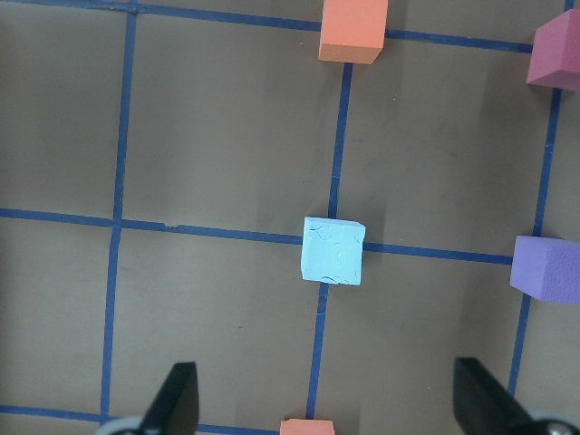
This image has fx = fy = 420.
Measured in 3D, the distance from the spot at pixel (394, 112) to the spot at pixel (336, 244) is 167 millimeters.
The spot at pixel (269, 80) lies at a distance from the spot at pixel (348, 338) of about 310 millimeters.
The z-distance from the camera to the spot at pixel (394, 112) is 472 millimeters.
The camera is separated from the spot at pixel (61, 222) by 484 millimeters.
